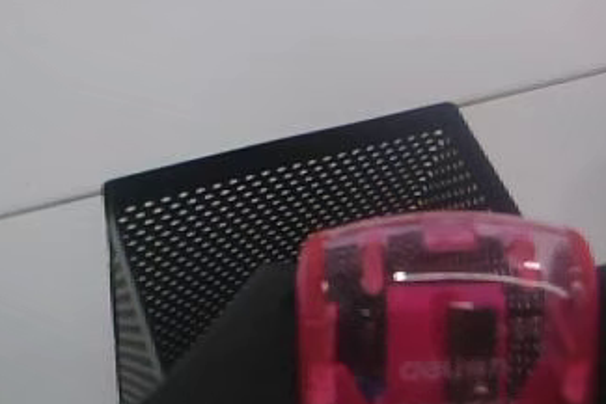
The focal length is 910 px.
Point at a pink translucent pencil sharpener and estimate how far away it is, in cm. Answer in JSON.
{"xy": [452, 323], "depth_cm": 10.3}
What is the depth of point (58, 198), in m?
0.274
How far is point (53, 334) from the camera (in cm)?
24.6
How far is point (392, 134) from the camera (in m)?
0.186
